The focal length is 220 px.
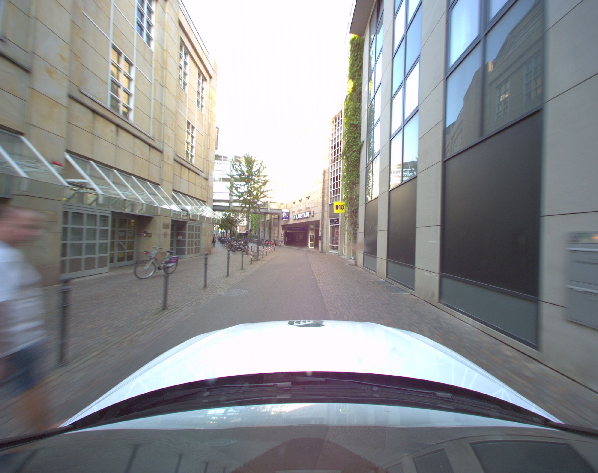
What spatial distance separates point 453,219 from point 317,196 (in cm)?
1932

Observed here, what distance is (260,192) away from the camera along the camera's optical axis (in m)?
20.3

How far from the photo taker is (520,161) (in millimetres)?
3018

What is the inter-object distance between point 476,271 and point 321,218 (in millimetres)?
18754

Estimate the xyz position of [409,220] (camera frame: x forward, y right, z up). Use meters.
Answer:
(6.19, 2.95, 0.39)

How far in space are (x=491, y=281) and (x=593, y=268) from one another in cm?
127

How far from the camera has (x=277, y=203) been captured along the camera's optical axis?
34.4 m

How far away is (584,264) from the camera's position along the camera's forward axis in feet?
7.40

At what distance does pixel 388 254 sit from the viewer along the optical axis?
769cm

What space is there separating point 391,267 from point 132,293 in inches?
294

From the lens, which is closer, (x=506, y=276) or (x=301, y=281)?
(x=506, y=276)

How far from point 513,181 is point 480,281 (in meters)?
1.58

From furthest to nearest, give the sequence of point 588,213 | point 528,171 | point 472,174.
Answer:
1. point 472,174
2. point 528,171
3. point 588,213

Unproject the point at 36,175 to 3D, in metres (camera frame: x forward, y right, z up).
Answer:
(5.78, -6.89, 1.52)

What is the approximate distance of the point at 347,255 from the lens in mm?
15365

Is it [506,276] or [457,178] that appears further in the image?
[457,178]

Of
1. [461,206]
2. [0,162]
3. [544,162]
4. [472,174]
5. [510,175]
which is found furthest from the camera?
[0,162]

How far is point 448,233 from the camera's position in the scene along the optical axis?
451 cm

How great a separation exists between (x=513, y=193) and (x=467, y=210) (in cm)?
88

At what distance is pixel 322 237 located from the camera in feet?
71.3

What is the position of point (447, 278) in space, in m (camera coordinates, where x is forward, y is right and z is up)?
(4.48, 2.89, -0.85)

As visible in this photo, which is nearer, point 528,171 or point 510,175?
point 528,171

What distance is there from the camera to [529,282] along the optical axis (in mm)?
2869
